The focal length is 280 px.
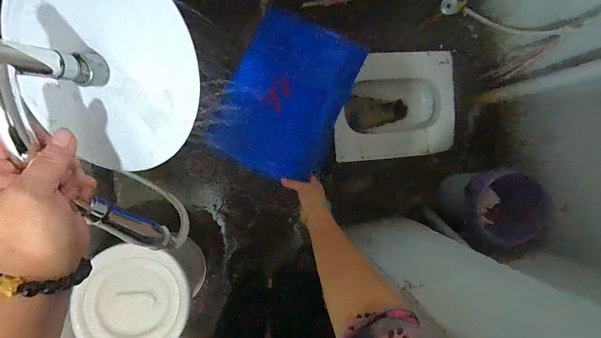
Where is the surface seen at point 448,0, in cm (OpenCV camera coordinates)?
(53.7, -61.1, 102.8)

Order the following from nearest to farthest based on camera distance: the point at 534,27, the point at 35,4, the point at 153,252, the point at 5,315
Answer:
1. the point at 5,315
2. the point at 35,4
3. the point at 153,252
4. the point at 534,27

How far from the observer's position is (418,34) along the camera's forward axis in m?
1.103

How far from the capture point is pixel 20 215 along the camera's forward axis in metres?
0.197

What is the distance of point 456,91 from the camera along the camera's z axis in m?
1.215

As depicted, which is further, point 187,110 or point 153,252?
point 153,252

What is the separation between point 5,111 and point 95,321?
0.778 metres

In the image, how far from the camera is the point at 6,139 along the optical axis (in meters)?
0.202

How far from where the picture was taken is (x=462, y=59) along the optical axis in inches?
45.87

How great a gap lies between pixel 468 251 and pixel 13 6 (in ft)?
3.191

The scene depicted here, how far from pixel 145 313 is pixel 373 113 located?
3.555 feet

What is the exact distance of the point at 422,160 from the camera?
105.3 cm

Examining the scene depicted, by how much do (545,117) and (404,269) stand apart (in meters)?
0.660

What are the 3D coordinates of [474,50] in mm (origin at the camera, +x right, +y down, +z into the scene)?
(686, -469, 1119)

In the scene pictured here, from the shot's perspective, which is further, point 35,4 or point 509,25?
point 509,25

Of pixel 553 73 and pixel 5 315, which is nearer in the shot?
pixel 5 315

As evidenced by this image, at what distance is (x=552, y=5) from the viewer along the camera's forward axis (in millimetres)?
848

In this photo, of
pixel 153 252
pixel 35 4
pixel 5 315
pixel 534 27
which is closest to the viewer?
pixel 5 315

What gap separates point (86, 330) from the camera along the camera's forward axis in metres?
0.744

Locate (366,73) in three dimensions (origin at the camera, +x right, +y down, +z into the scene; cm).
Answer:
(28.1, -40.5, 120.1)

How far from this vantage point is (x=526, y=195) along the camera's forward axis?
2.847ft

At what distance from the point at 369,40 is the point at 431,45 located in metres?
0.260

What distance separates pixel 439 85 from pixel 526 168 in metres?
0.480
